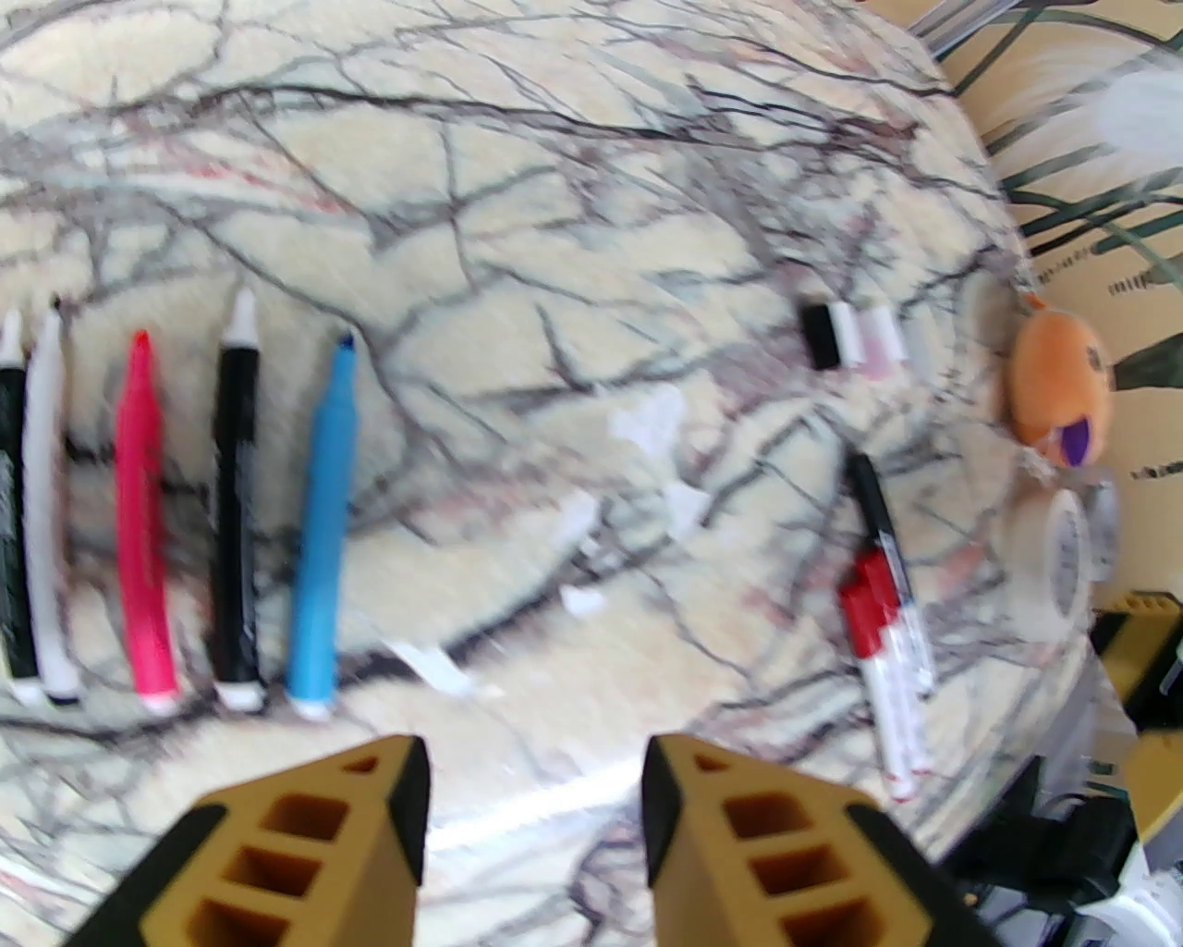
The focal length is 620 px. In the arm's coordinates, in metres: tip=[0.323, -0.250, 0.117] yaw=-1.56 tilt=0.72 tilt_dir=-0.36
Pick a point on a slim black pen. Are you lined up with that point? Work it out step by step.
Slim black pen: pixel (232, 570)
Spot straight below the gripper: (406, 654)
Offset right in the picture ≈ -0.056 m
Offset up in the picture ≈ 0.026 m
Picture right, in the arm's axes = (cos(yaw), sin(yaw)) = (cos(-1.56), sin(-1.56)) = (0.011, -1.000)
Picture up, in the arm's axes = (-sin(yaw), cos(yaw)) = (1.000, 0.011)
Move = offset right × picture right + offset up × picture up = -0.056 × (0.011, -1.000) + 0.026 × (1.000, 0.011) = (0.025, 0.056) m
New position = tip + move = (0.323, -0.250) + (0.025, 0.056) = (0.348, -0.194) m
Length of the move = √(0.025² + 0.056²) = 0.061 m
Lined up (within 0.02 m)? 0.061 ≥ 0.02, so no
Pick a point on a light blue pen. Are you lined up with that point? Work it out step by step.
Light blue pen: pixel (335, 432)
Spot straight below the gripper: (406, 654)
Offset right in the picture ≈ -0.025 m
Offset up in the picture ≈ 0.070 m
Picture right, in the arm's axes = (cos(yaw), sin(yaw)) = (cos(-1.56), sin(-1.56)) = (0.011, -1.000)
Picture up, in the arm's axes = (-sin(yaw), cos(yaw)) = (1.000, 0.011)
Move = offset right × picture right + offset up × picture up = -0.025 × (0.011, -1.000) + 0.070 × (1.000, 0.011) = (0.070, 0.026) m
New position = tip + move = (0.323, -0.250) + (0.070, 0.026) = (0.393, -0.224) m
Length of the move = √(0.070² + 0.026²) = 0.075 m
Lined up (within 0.02 m)? 0.075 ≥ 0.02, so no
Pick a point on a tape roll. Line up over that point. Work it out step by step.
Tape roll: pixel (1049, 557)
Spot straight below the gripper: (406, 654)
Offset right in the picture ≈ 0.405 m
Offset up in the picture ≈ 0.015 m
Picture right, in the arm's axes = (cos(yaw), sin(yaw)) = (cos(-1.56), sin(-1.56)) = (0.011, -1.000)
Picture up, in the arm's axes = (-sin(yaw), cos(yaw)) = (1.000, 0.011)
Move = offset right × picture right + offset up × picture up = 0.405 × (0.011, -1.000) + 0.015 × (1.000, 0.011) = (0.019, -0.405) m
New position = tip + move = (0.323, -0.250) + (0.019, -0.405) = (0.342, -0.655) m
Length of the move = √(0.019² + (-0.405)²) = 0.405 m
Lined up before moving (within 0.02 m)? 0.405 ≥ 0.02, so no
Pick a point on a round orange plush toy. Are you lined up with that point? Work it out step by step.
Round orange plush toy: pixel (1045, 360)
Spot straight below the gripper: (406, 654)
Offset right in the picture ≈ 0.393 m
Offset up in the picture ≈ 0.146 m
Picture right, in the arm's axes = (cos(yaw), sin(yaw)) = (cos(-1.56), sin(-1.56)) = (0.011, -1.000)
Picture up, in the arm's axes = (-sin(yaw), cos(yaw)) = (1.000, 0.011)
Move = offset right × picture right + offset up × picture up = 0.393 × (0.011, -1.000) + 0.146 × (1.000, 0.011) = (0.150, -0.391) m
New position = tip + move = (0.323, -0.250) + (0.150, -0.391) = (0.473, -0.641) m
Length of the move = √(0.150² + (-0.391)²) = 0.419 m
Lined up (within 0.02 m)? 0.419 ≥ 0.02, so no
